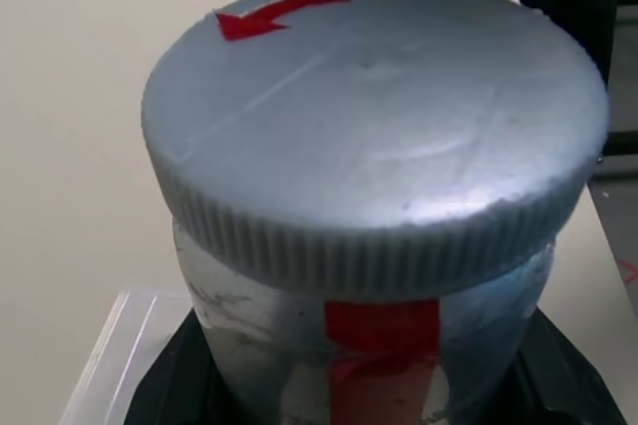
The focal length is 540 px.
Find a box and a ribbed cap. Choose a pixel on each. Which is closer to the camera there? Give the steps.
Box: at (113, 405), depth ≈ 23.3 cm
Ribbed cap: at (375, 121), depth ≈ 5.8 cm
Depths: 5.8 < 23.3
Closer to the camera: ribbed cap
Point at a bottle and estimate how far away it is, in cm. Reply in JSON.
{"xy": [375, 351], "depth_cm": 6.4}
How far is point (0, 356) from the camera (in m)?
0.27
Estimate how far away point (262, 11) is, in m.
0.07
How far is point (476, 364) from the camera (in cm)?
7.3
